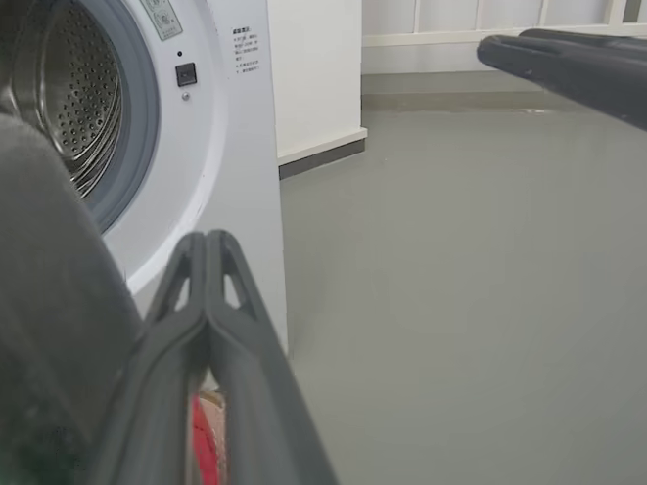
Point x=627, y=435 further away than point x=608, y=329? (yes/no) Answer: No.
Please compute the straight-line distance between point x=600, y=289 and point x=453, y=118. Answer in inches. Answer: 33.0 inches.
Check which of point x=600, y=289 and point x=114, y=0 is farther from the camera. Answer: Point x=600, y=289.
